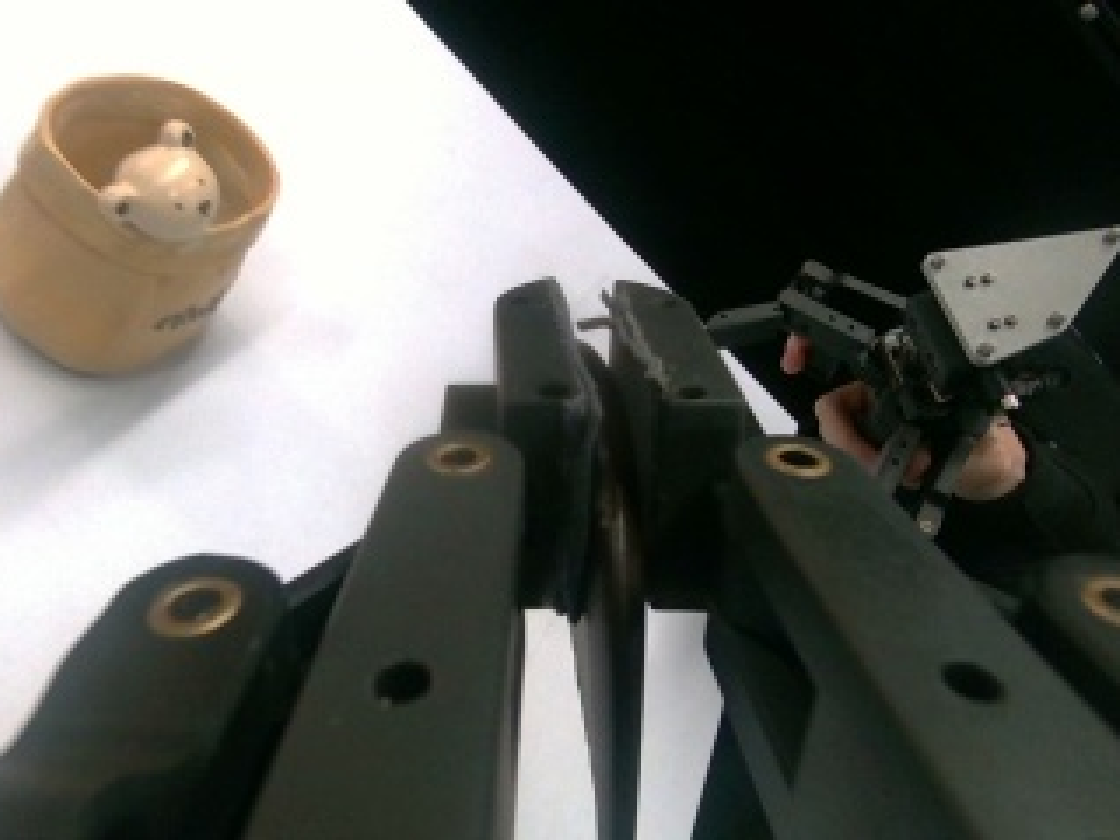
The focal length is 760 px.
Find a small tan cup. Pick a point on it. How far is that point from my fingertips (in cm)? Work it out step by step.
Where the fingertips would meet: pixel (569, 387), depth ≈ 10.8 cm
Small tan cup: pixel (106, 292), depth ≈ 24.3 cm
Forward = object depth − fingertip depth = 24.3 − 10.8 = 13.5 cm
Right of the fingertips ≈ -14.3 cm
Down from the fingertips ≈ -3.7 cm
Straight-line distance = √(forward² + right² + down²) = √(13.5² + (-14.3)² + (-3.7)²) = 20.0 cm
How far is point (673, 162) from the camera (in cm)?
117.8
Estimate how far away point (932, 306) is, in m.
0.329
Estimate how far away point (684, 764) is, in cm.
36.2
